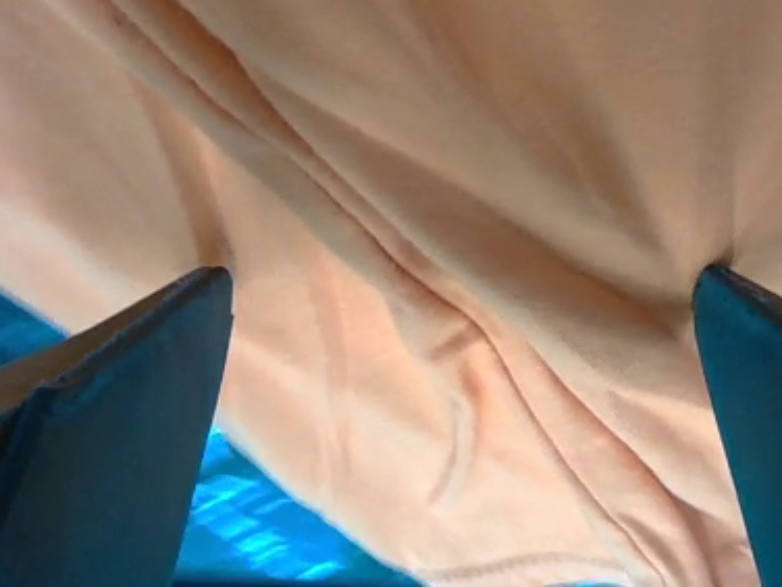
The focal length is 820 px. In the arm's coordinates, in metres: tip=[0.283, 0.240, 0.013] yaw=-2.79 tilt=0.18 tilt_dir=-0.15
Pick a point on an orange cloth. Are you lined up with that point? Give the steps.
Orange cloth: at (431, 3)
Spot straight below the gripper: (462, 281)
Error right in the picture ≈ -0.005 m
Error up in the picture ≈ 0.053 m
Picture right, in the arm's axes = (cos(yaw), sin(yaw)) = (cos(-2.79), sin(-2.79)) = (-0.939, -0.344)
Picture up, in the arm's axes = (-sin(yaw), cos(yaw)) = (0.344, -0.939)
Move = error right · picture right + error up · picture up = -0.005 · (-0.939, -0.344) + 0.053 · (0.344, -0.939) = (0.023, -0.048) m
Goal = tip + move = (0.283, 0.240) + (0.023, -0.048) = (0.306, 0.192) m
Distance to move = √(0.023² + (-0.048)²) = 0.053 m
Lined up (within 0.02 m)? 0.053 ≥ 0.02, so no
